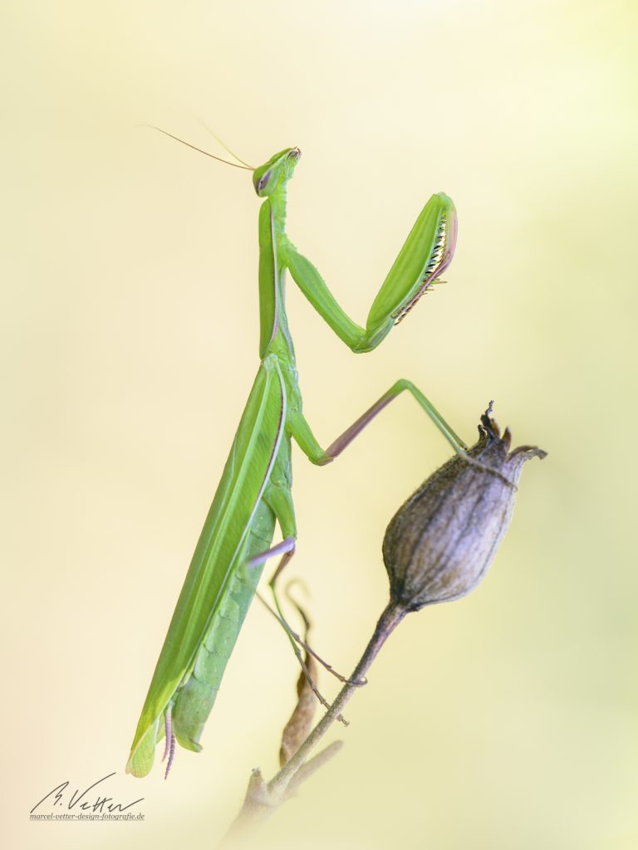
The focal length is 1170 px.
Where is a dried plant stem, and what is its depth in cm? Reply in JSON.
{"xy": [298, 762], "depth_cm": 10.5}
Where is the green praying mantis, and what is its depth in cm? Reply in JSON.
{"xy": [270, 457], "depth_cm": 13.2}
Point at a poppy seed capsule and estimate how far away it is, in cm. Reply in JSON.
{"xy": [454, 521], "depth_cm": 10.7}
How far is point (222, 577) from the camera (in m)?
0.128
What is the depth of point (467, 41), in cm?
17.4
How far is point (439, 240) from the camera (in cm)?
12.2
